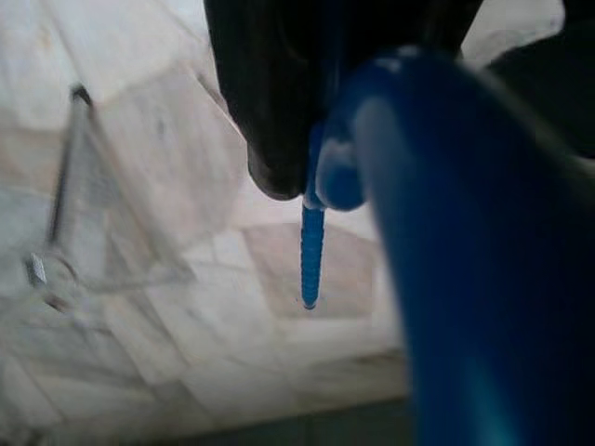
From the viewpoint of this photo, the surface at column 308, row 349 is 95.7cm away.
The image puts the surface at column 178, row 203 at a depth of 78.6cm.
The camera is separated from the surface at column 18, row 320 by 91.5cm.
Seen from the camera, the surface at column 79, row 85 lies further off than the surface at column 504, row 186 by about 61.5cm.
